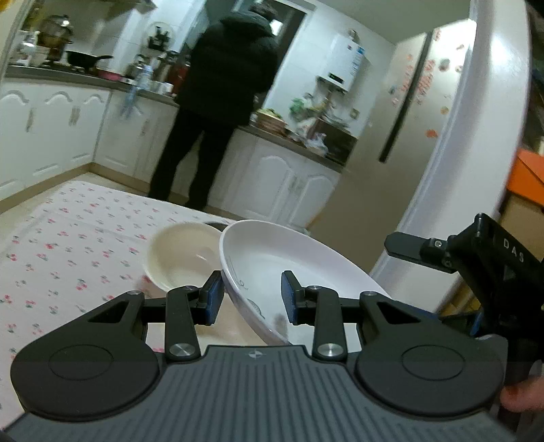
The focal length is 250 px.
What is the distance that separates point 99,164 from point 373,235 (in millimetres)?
1943

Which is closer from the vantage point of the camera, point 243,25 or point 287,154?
point 243,25

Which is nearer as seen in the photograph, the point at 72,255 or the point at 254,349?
the point at 254,349

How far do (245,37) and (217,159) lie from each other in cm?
80.1

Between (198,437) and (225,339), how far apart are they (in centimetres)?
26.4

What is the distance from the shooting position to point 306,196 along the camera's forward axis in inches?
77.45

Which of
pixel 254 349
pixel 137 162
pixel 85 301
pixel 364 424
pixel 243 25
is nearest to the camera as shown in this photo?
pixel 364 424

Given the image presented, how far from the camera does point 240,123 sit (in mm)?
1501

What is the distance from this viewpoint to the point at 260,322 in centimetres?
11.5

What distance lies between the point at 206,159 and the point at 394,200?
3.763 feet

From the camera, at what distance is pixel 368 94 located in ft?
7.783

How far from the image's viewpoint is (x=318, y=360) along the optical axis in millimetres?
60

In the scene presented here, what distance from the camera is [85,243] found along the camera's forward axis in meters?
0.314

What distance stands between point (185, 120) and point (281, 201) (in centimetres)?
93.2

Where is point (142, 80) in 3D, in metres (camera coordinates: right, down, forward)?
(-0.904, -1.139, 1.658)

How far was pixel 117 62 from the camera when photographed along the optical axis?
189.7 cm

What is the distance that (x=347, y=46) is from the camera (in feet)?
6.966

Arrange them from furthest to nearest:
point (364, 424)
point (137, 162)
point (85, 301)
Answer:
point (137, 162) → point (85, 301) → point (364, 424)

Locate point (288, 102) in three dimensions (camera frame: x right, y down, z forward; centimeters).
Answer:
(32.3, -121.6, 236.4)

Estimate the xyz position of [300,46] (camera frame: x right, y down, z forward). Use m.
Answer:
(0.452, -1.843, 2.176)

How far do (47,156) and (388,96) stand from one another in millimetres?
2073

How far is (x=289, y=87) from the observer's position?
231.4 centimetres
